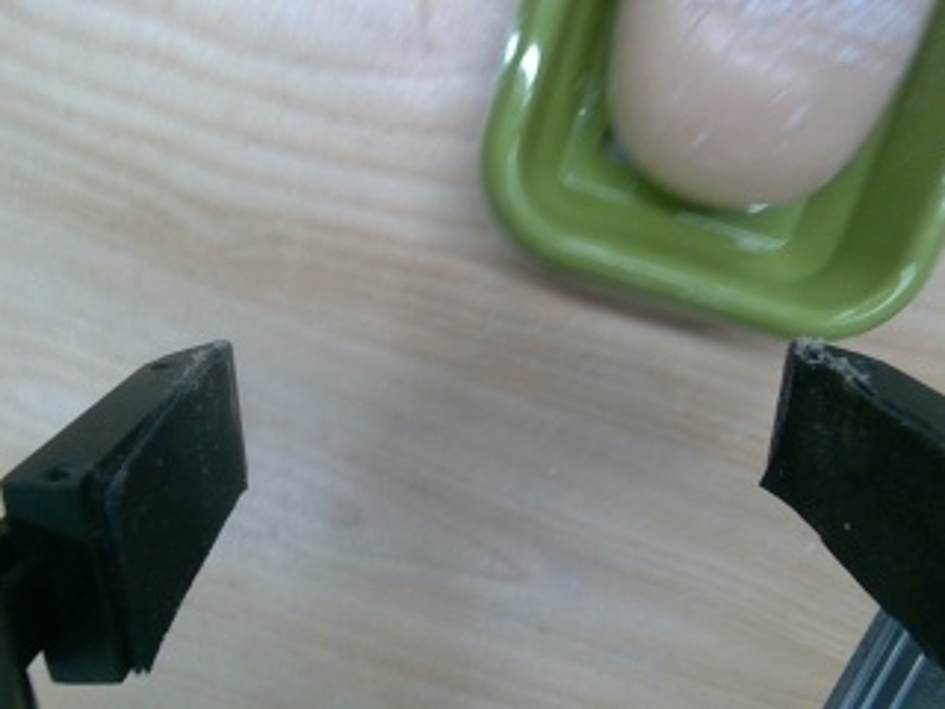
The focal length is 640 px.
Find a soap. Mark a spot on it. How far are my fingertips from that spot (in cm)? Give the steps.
Where the fingertips would meet: at (522, 391), depth ≈ 11.2 cm
Soap: at (757, 90), depth ≈ 12.0 cm
Forward = object depth - fingertip depth = 12.0 - 11.2 = 0.8 cm
Right of the fingertips ≈ 4.5 cm
Down from the fingertips ≈ -5.6 cm
Straight-line distance = √(forward² + right² + down²) = √(0.8² + 4.5² + (-5.6)²) = 7.2 cm
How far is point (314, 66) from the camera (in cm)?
15.1
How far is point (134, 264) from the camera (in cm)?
16.2
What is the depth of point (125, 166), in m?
0.157
